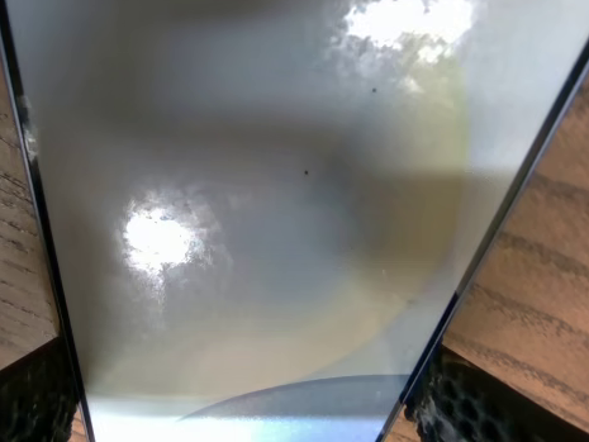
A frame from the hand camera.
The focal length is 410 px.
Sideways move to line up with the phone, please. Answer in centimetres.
0.7 cm to the right.
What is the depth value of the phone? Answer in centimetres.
6.9 cm.
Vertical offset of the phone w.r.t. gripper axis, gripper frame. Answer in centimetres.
5.4 cm up.
